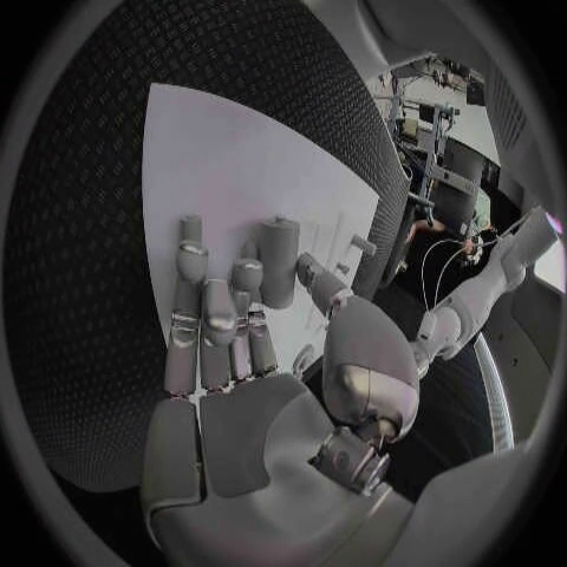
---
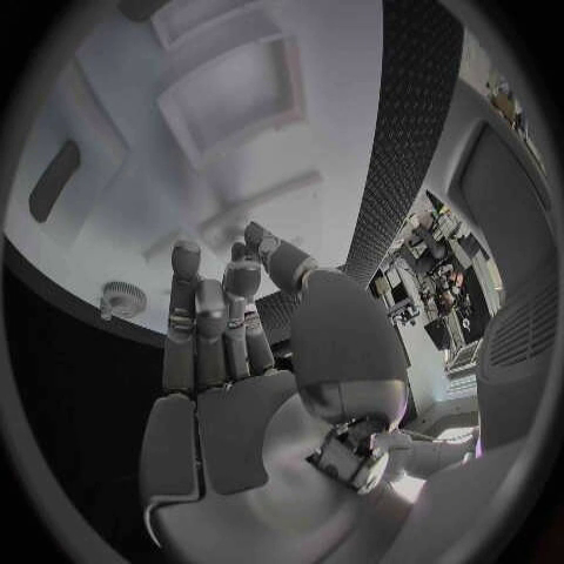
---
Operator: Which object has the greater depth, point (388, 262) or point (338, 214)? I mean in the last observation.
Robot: point (388, 262)
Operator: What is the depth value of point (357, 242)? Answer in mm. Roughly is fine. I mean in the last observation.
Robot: 222
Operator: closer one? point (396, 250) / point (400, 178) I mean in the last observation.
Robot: point (400, 178)
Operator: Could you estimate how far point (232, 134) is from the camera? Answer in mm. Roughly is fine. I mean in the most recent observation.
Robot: 77
